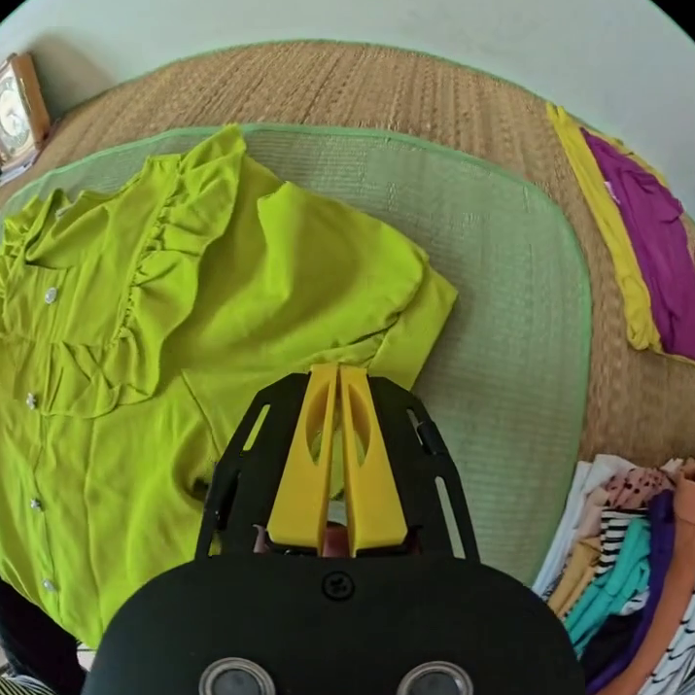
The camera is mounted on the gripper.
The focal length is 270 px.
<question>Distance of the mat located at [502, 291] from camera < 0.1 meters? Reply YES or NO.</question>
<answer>NO</answer>
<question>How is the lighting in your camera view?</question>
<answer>Bright enough to see clearly</answer>
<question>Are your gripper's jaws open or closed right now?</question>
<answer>Nearly closed</answer>
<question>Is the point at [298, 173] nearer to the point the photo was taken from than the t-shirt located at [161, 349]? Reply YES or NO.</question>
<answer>NO</answer>
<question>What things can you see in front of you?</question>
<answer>I can see a lime-green ruffled blouse on a green mat, a woven straw mat, a folded yellow and purple garment, a pile of colourful clothes, and part of a framed round dial.</answer>
